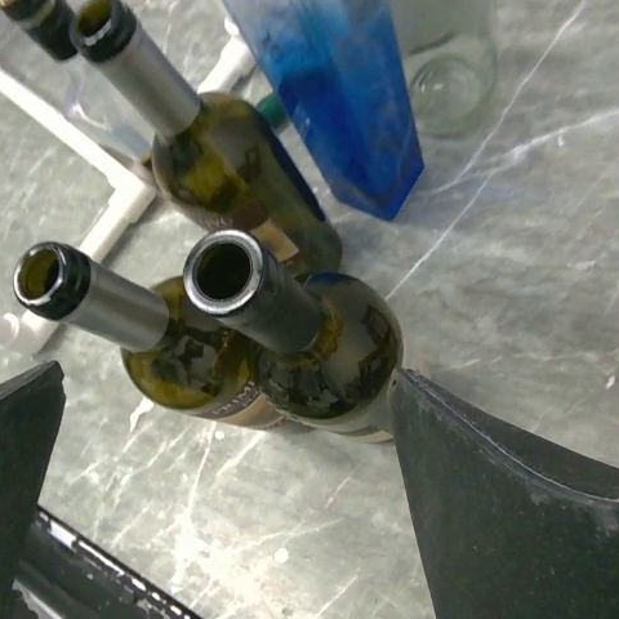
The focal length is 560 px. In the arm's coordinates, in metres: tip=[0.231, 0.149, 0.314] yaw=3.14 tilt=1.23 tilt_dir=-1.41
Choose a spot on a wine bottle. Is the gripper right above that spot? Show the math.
Wine bottle: at (228, 177)
Spot straight below the gripper: (345, 428)
Error right in the image ≈ -0.055 m
Error up in the image ≈ 0.137 m
Image right, in the arm's axes = (cos(yaw), sin(yaw)) = (cos(3.14), sin(3.14)) = (-1.000, 0.002)
Image up, in the arm's axes = (-sin(yaw), cos(yaw)) = (-0.002, -1.000)
Move = error right * image right + error up * image up = -0.055 * (-1.000, 0.002) + 0.137 * (-0.002, -1.000) = (0.055, -0.137) m
Goal = tip + move = (0.231, 0.149) + (0.055, -0.137) = (0.286, 0.012) m
Length of the move = sqrt(0.055^2 + (-0.137)^2) = 0.148 m
Lined up (within 0.02 m)? 0.148 >= 0.02, so no
